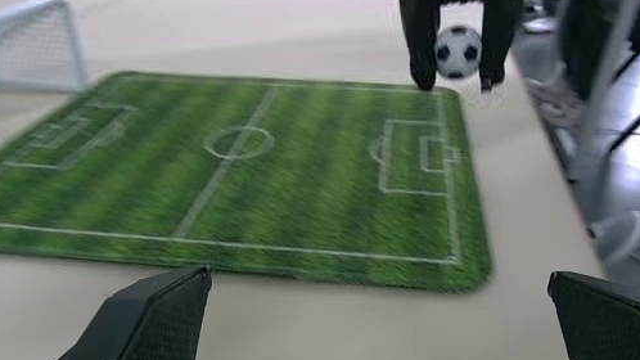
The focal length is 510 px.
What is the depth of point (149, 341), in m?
0.072
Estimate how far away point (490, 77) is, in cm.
22.3
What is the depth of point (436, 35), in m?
0.225
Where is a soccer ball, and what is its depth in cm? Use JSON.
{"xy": [456, 41], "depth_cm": 21.8}
